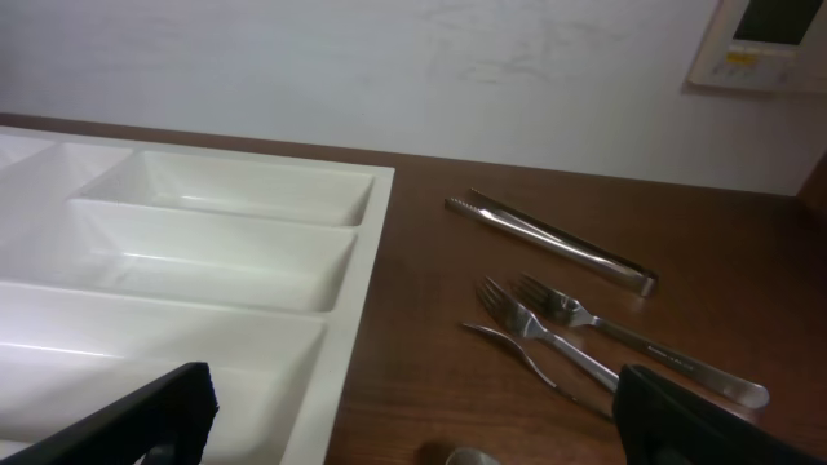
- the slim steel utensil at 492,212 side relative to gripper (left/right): Right
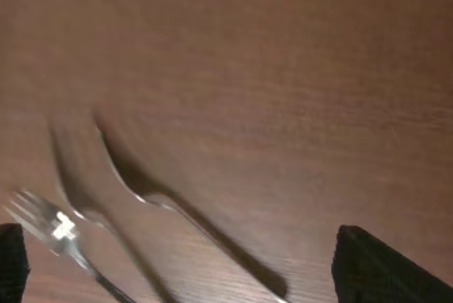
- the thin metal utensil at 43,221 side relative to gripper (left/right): Left
